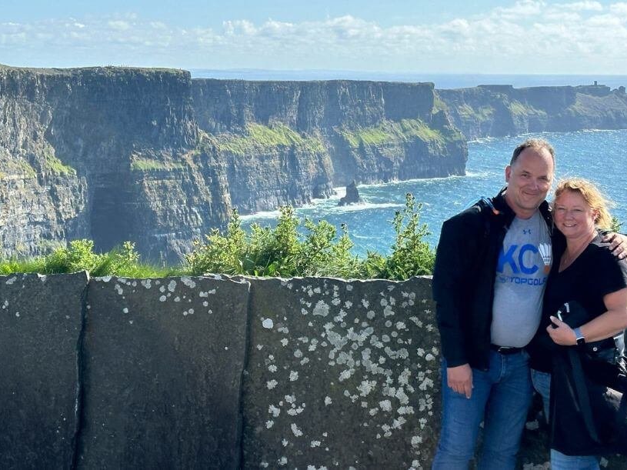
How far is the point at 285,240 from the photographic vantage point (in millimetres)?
6067

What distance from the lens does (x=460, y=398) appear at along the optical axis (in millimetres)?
4578

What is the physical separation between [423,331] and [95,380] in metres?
2.12

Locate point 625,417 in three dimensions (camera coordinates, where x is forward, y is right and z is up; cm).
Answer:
(427, 169, -99)

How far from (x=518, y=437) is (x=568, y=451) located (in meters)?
0.37

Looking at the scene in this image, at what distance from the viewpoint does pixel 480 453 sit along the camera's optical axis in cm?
490

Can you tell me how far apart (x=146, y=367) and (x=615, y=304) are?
2851 millimetres

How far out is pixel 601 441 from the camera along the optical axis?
4.27 meters

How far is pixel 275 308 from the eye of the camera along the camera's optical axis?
5.05m

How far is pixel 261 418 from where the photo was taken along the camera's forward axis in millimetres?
5048

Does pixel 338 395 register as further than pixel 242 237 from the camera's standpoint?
No

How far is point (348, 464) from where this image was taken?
5.00m

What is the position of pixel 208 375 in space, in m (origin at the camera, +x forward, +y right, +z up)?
(5.00, -0.66, -0.89)

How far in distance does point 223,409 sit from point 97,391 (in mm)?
825

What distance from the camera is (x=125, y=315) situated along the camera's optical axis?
5.08 meters

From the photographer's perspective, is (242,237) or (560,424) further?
(242,237)

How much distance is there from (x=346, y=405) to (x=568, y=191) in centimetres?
189

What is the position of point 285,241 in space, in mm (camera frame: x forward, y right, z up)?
(6067, -219, -54)

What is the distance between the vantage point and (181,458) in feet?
16.4

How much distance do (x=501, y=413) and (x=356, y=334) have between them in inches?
39.6
